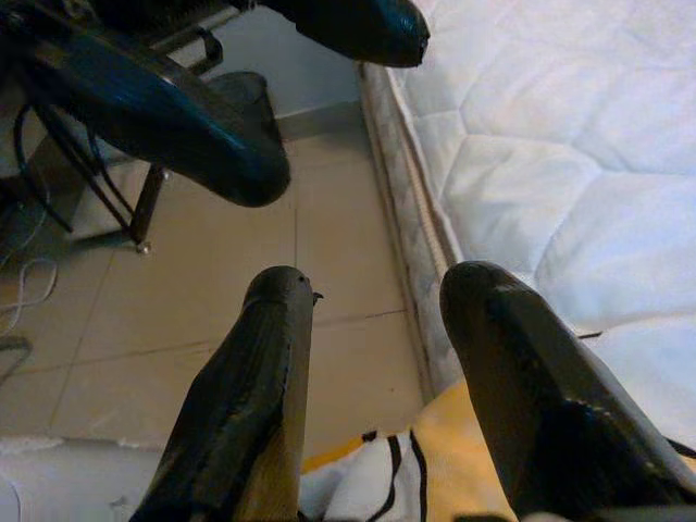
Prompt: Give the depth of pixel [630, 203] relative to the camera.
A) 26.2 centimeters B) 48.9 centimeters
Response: A

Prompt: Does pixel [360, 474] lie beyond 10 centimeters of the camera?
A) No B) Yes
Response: B

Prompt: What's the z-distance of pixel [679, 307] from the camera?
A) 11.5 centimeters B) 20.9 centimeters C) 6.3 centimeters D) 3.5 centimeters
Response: B

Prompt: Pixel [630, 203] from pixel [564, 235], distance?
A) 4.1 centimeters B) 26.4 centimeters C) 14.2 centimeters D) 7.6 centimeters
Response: A

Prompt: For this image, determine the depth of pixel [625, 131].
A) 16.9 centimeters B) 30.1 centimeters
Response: B

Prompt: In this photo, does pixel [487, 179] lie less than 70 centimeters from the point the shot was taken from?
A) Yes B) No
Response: A

